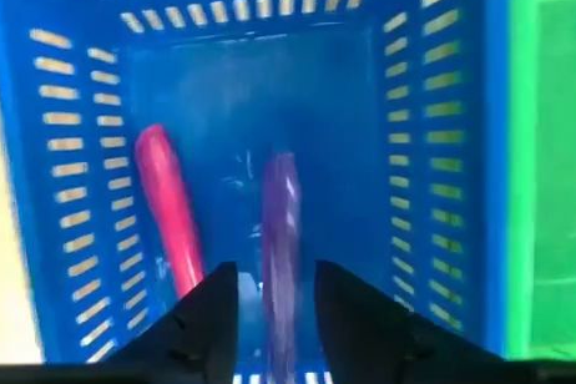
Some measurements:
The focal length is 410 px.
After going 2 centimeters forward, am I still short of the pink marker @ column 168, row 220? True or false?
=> true
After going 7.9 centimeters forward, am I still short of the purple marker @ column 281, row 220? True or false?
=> false
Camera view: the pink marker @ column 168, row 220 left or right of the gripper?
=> left
